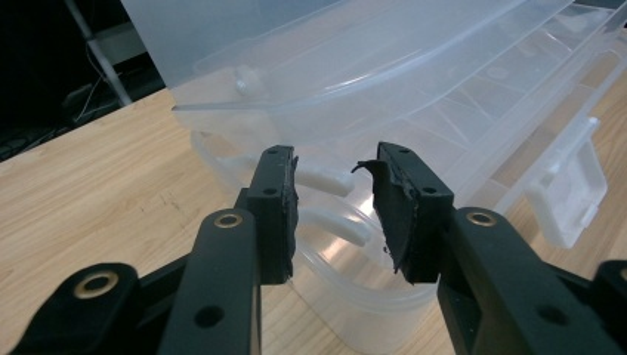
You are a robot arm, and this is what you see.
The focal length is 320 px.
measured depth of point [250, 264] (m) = 0.06
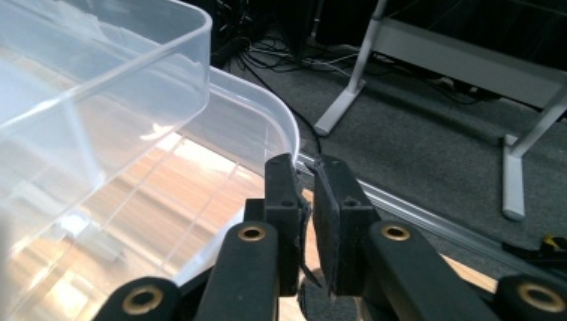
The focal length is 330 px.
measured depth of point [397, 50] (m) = 1.39
